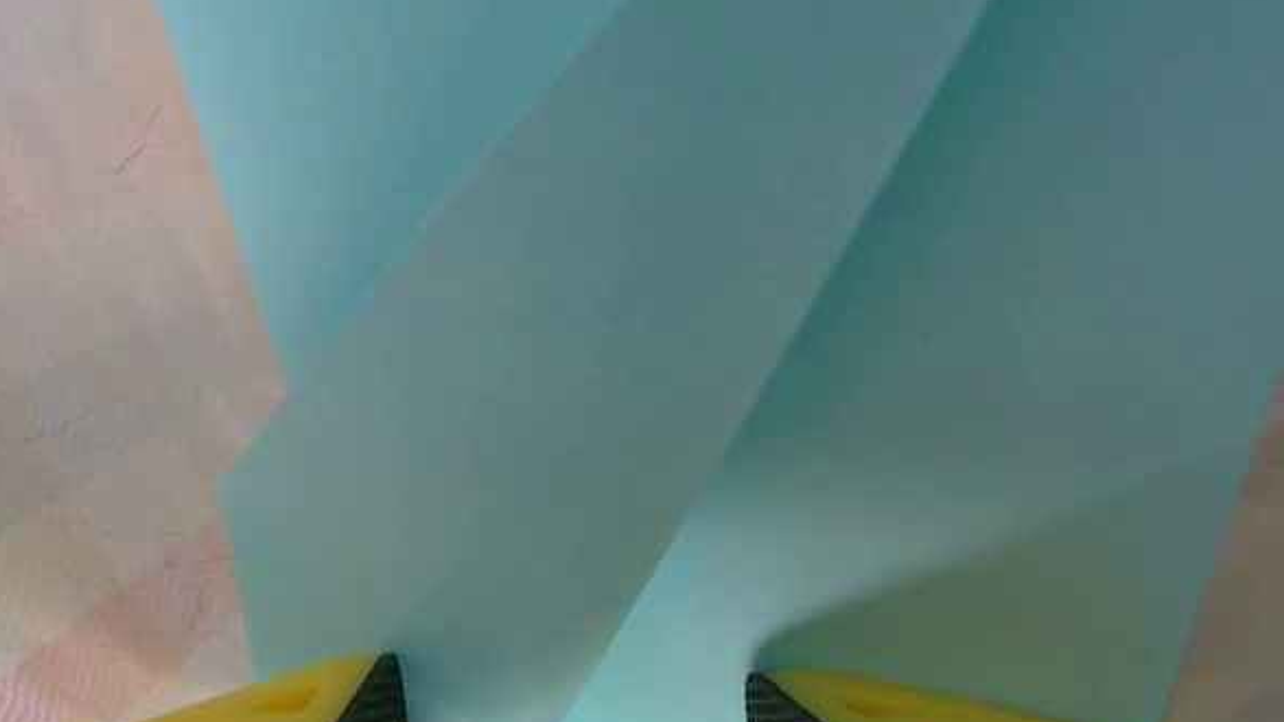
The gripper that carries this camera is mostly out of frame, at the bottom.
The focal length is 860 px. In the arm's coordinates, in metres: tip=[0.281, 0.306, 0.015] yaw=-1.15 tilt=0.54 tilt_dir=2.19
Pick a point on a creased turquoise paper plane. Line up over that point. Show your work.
Creased turquoise paper plane: pixel (464, 497)
Going straight down, the gripper lands at: (606, 666)
Error right in the image ≈ -0.014 m
Error up in the image ≈ 0.023 m
Image right, in the arm's axes = (cos(yaw), sin(yaw)) = (cos(-1.15), sin(-1.15)) = (0.408, -0.913)
Image up, in the arm's axes = (-sin(yaw), cos(yaw)) = (0.913, 0.408)
Move = error right × image right + error up × image up = -0.014 × (0.408, -0.913) + 0.023 × (0.913, 0.408) = (0.015, 0.022) m
New position = tip + move = (0.281, 0.306) + (0.015, 0.022) = (0.296, 0.328) m
Length of the move = √(0.015² + 0.022²) = 0.027 m
Already lined up (within 0.02 m)? 0.027 ≥ 0.02, so no
